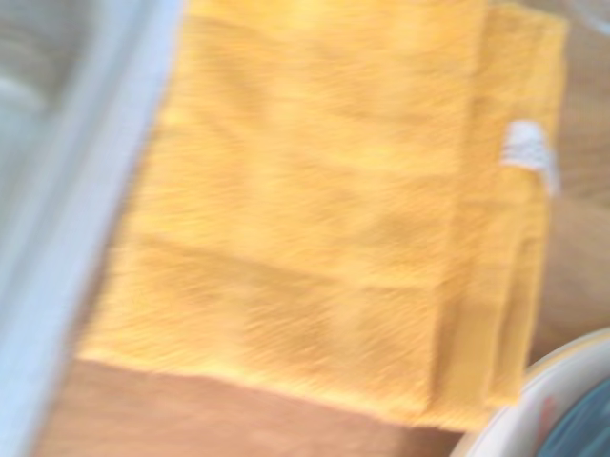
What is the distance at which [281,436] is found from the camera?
23.5cm

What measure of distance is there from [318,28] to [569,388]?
0.657 feet

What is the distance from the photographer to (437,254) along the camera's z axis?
0.262m

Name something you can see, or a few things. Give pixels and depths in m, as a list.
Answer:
- yellow cloth [324, 209]: 0.256 m
- blue plate [584, 431]: 0.244 m

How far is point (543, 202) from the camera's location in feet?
0.930

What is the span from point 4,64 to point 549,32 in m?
0.266

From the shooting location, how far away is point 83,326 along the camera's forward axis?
0.226m

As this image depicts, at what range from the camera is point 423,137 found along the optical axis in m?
0.275

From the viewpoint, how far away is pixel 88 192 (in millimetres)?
238

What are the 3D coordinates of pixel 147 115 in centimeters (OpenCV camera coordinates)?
(-7.2, -5.1, 25.0)

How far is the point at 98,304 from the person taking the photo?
22.8cm

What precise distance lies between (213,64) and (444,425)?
18.8 cm

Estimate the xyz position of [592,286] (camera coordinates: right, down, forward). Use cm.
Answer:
(13.8, 2.7, 28.6)

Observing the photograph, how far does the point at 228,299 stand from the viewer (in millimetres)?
236

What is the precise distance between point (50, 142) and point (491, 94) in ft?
0.683
